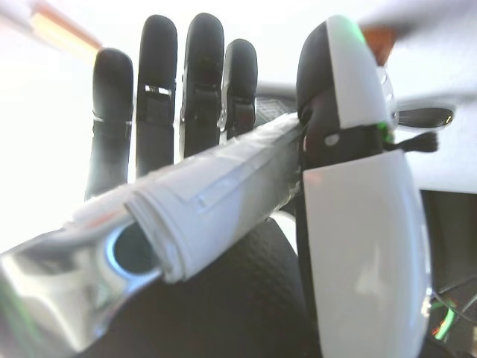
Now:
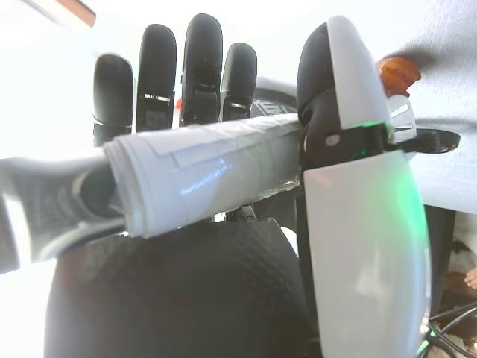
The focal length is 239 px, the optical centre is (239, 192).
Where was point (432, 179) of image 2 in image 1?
[441, 162]
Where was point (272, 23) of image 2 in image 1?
[254, 31]
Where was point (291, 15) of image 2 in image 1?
[269, 21]
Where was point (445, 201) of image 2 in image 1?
[461, 184]
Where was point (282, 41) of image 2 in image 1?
[266, 45]
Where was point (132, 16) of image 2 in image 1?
[133, 44]
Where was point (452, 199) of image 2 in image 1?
[467, 181]
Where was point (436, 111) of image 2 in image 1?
[424, 89]
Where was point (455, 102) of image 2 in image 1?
[439, 77]
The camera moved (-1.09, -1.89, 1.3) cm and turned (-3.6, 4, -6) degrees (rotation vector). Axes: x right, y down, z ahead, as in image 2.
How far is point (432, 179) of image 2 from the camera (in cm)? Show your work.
In image 1: (441, 162)
Lens distortion: too large to triangulate
Depth by eye: about 38.6 cm
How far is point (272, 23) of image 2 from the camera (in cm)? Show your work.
In image 1: (254, 31)
Lens distortion: too large to triangulate
Depth by eye: about 17.6 cm
